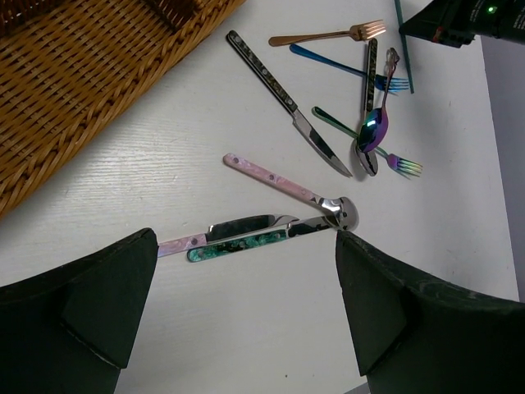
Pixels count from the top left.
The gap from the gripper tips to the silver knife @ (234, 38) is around 286 mm.
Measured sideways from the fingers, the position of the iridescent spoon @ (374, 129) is 166 mm right.
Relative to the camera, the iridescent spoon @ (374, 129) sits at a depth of 441 mm.
